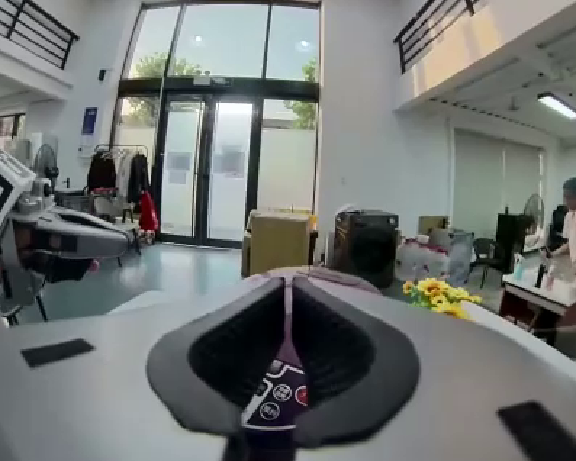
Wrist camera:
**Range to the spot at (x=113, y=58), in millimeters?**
The depth is 2379mm.

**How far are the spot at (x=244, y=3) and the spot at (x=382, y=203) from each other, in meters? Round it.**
Close to 4.25m.

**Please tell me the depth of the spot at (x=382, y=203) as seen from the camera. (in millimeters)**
3140mm or so.

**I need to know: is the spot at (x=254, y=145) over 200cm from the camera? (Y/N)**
Y

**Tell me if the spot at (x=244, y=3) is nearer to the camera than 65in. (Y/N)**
N

